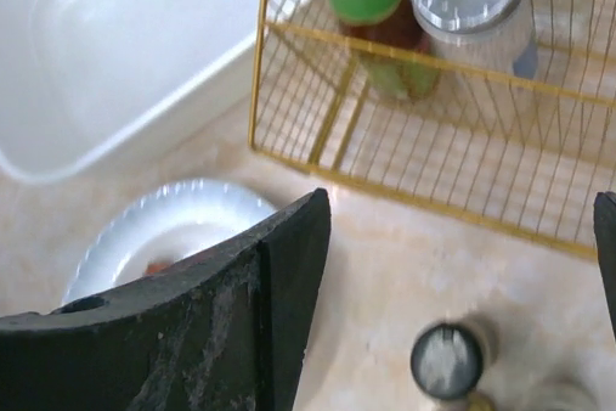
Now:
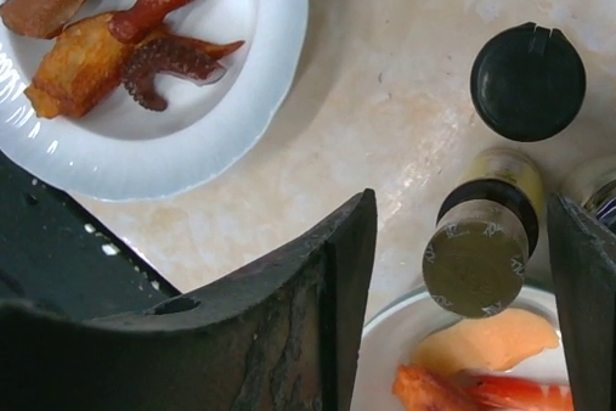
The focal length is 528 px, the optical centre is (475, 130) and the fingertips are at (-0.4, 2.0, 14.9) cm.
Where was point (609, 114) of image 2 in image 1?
[537, 351]
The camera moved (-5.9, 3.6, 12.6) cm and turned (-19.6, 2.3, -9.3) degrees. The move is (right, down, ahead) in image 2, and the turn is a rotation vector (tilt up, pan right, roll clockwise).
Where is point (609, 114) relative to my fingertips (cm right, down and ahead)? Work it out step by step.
In image 1: (537, 351)
Lens distortion: small
Corrected for the turn = (537, 351) rotated by (19.6, -2.3, 9.3) degrees = (492, 164)
Shift in x = 492 − 609 = -117 px
Pixels from centre = 492 − 475 = 17 px
Depth = (focal length × move right − pixels from centre × move ahead) / shift = (528 × (-5.9) − 17 × 12.6) / (-117) = (-3115.2 − 214.2) / (-117) = -3329.4 / (-117) = 28.5 cm
Right of the camera = (x − centre x) × depth / focal length = (609 − 475) × 28.5 / 528 = 7.2 cm
Down from the camera = (y − centre y) × depth / focal length = (114 − 130) × 28.5 / 528 = -0.9 cm
Offset = (right, down, depth) − fingertips = (7.2, -0.9, 28.5) − (-0.4, 2.0, 14.9) = (7.6, -2.9, 13.6) cm
Between the fingers? no
